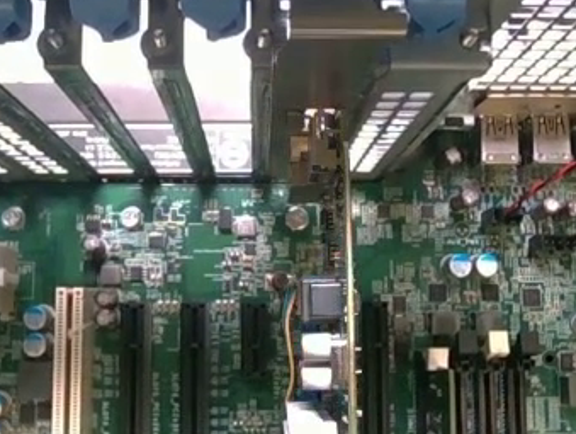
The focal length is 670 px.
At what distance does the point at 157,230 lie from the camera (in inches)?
9.28

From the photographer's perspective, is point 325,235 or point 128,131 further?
point 325,235

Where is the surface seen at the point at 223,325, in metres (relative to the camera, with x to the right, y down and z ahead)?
(-0.023, 0.038, 0.231)

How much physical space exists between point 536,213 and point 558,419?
0.236ft

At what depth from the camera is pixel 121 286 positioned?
0.231 meters

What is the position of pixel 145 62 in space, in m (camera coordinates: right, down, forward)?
(-0.029, -0.031, 0.136)

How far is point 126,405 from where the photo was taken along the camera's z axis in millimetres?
224

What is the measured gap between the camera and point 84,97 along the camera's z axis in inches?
5.92

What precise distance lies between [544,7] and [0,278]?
176mm

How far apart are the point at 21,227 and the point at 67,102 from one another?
9.4 cm

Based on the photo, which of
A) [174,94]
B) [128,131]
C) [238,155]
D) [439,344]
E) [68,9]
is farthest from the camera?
[439,344]

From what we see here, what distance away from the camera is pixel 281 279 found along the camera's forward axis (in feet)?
0.768

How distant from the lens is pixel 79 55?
0.132 meters

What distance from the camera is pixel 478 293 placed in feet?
0.778

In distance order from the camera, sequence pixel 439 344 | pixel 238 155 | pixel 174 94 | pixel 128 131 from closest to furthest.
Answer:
1. pixel 174 94
2. pixel 128 131
3. pixel 238 155
4. pixel 439 344

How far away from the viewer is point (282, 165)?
213 mm

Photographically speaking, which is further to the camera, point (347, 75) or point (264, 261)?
point (264, 261)

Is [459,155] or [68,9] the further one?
[459,155]

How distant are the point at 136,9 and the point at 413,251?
0.144 metres

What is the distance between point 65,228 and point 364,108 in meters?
0.126

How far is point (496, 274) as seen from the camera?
23.8 cm

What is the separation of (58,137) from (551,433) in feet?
0.617

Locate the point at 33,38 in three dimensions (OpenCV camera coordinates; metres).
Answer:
(-0.050, -0.035, 0.131)
